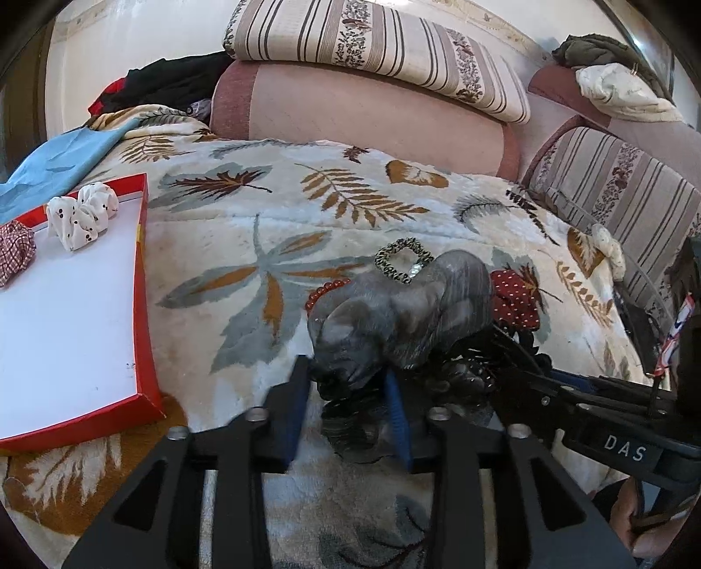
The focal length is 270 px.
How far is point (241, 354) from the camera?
14.4cm

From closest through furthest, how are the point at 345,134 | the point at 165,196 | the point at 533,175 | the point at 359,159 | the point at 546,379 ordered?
the point at 546,379
the point at 165,196
the point at 359,159
the point at 345,134
the point at 533,175

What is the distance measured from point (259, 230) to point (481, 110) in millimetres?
630

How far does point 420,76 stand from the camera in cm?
40.6

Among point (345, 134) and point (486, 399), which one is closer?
point (486, 399)

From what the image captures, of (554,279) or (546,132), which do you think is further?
(546,132)

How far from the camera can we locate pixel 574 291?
299 millimetres

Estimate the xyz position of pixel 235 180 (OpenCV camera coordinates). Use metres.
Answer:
(-0.138, -0.138, 0.289)

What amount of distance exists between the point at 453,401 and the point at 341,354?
0.202ft

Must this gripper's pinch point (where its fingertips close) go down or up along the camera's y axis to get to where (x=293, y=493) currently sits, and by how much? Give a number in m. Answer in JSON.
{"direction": "down", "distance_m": 0.056}

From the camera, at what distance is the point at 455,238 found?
0.30 meters

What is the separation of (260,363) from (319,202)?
0.20m

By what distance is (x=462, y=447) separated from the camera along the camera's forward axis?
6.0 cm

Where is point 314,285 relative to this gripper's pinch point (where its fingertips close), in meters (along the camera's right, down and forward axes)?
(-0.025, -0.041, 0.068)

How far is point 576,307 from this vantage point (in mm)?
267

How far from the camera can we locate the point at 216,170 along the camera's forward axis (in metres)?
0.30

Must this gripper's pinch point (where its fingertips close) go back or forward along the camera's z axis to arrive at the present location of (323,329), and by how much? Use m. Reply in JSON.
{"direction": "back", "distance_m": 0.027}

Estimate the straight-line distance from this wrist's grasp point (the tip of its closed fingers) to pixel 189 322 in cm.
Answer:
10.3

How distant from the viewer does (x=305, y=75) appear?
416 millimetres

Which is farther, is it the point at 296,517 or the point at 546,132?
the point at 546,132

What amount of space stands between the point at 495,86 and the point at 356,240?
0.59 meters

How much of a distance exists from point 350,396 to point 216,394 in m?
0.07

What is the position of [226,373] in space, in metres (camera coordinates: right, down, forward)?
(-0.067, 0.044, 0.132)

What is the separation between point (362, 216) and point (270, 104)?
38.2 cm

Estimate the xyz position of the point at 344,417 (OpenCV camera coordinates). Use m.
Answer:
(-0.002, 0.053, 0.106)

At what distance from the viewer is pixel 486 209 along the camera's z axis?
0.41 meters

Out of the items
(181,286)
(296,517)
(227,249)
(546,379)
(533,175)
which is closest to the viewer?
(296,517)
